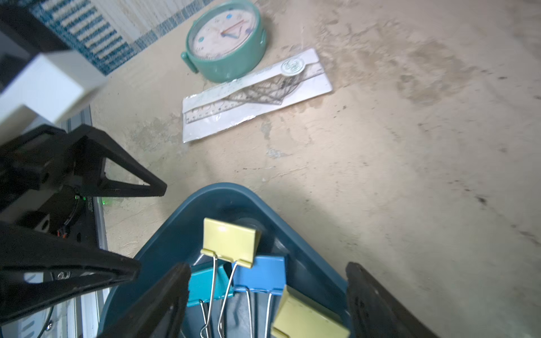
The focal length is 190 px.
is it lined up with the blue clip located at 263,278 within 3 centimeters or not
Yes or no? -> no
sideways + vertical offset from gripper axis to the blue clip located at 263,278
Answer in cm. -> The in-plane displacement from the gripper axis to the blue clip located at 263,278 amounts to 0.4 centimeters to the left and 7.3 centimeters down.
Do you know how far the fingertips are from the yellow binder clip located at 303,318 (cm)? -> The yellow binder clip located at 303,318 sits 8.6 centimeters from the gripper's fingertips.
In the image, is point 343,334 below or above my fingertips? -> In the image, point 343,334 is below the fingertips.
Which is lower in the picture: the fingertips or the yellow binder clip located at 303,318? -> The yellow binder clip located at 303,318 is lower in the picture.
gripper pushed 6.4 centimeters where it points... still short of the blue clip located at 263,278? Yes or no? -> no
